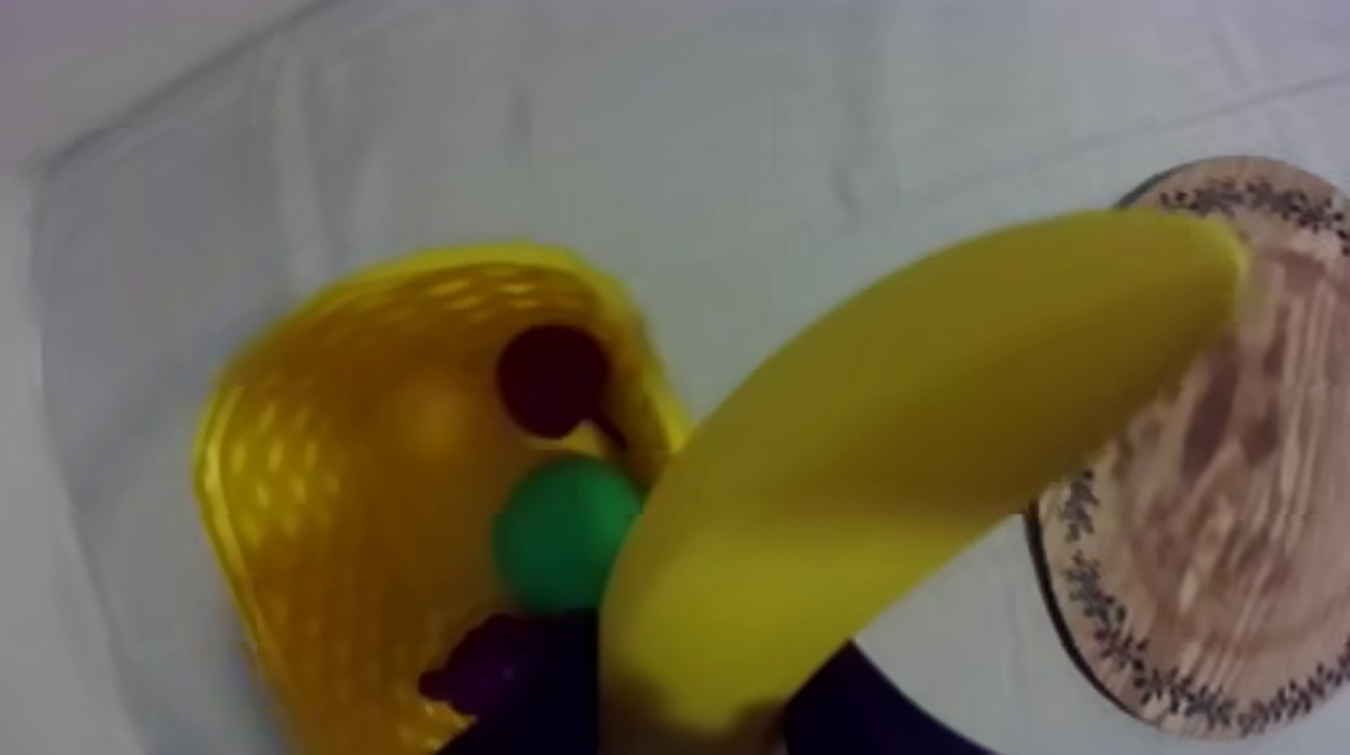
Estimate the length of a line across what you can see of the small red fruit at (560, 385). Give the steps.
True size ~ 4.8 cm
Endpoints: (560, 326), (560, 436)
Apparent size = 436 - 326 = 110 px
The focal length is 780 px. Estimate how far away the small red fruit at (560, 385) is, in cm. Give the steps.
Depth = focal length * true size / apparent size = 780 * 4.8 / 110 = 34.0 cm
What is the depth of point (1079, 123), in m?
0.313
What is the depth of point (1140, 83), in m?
0.307
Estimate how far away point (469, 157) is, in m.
0.349
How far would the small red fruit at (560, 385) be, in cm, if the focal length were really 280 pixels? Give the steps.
Depth = focal length * true size / apparent size = 280 * 4.8 / 110 = 12.2 cm
